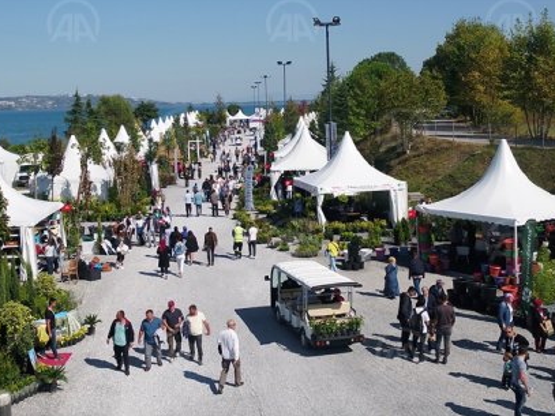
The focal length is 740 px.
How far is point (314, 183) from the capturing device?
2671 centimetres

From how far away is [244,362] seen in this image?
1369 cm

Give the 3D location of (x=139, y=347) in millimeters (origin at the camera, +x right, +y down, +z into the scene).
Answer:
(-2784, 2811, 14877)

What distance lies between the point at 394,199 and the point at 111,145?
20056 mm

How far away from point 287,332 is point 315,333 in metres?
1.84

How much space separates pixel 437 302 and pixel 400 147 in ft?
108

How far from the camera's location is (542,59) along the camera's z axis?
115 ft

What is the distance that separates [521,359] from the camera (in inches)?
418

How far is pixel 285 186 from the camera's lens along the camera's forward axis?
33.9 metres

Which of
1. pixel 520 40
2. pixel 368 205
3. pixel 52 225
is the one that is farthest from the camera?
pixel 520 40

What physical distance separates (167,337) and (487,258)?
996cm

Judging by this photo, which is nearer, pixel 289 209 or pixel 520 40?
pixel 289 209

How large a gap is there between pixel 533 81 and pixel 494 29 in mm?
36051

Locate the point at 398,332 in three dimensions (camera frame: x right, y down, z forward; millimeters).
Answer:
(2521, 2579, 15382)

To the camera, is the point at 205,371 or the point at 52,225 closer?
the point at 205,371

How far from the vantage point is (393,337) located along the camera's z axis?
15.0m

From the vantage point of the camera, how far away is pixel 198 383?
12.8 m

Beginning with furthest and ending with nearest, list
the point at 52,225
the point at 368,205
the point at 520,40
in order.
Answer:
the point at 520,40 > the point at 368,205 > the point at 52,225

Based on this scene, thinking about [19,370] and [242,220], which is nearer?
[19,370]

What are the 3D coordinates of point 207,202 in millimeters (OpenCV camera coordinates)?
(-3370, -264, 35701)

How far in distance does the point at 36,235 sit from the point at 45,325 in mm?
10520

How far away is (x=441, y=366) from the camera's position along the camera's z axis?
43.7ft

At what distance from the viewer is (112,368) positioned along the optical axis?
13615 mm
